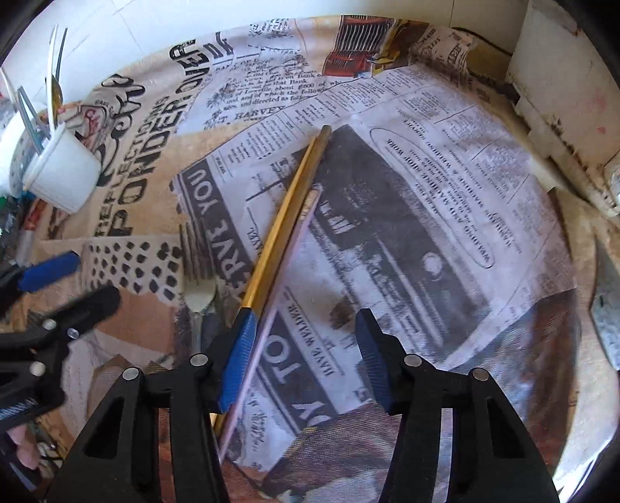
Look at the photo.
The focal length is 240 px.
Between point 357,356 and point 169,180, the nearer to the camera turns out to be point 357,356.
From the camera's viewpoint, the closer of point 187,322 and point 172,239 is point 187,322.
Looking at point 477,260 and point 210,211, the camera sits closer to point 477,260.
